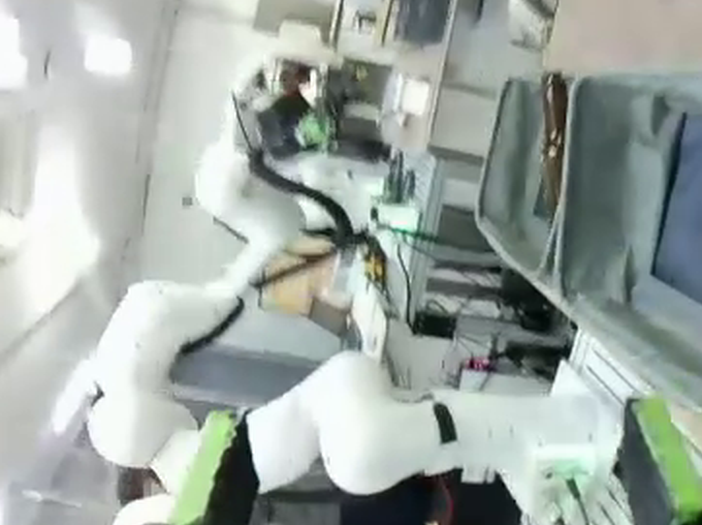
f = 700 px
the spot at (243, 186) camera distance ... 1022 mm
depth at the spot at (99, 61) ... 4371 mm
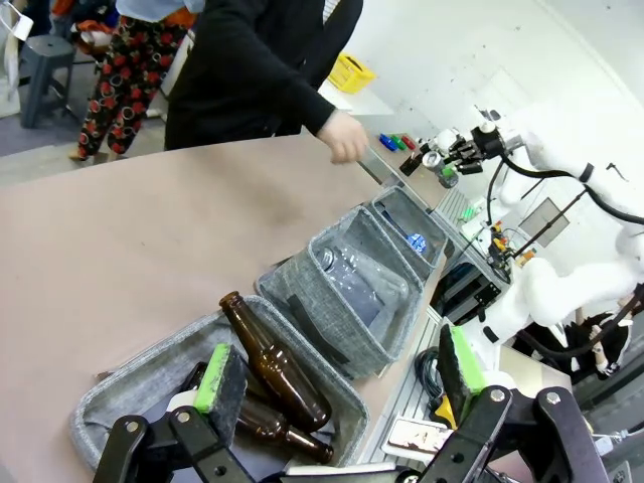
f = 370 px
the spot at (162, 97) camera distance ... 2394 mm
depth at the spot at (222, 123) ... 858 mm
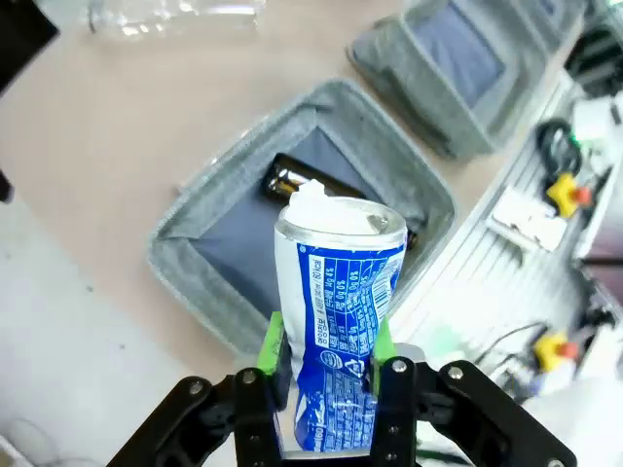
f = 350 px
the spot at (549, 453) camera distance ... 60 mm
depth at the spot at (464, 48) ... 488 mm
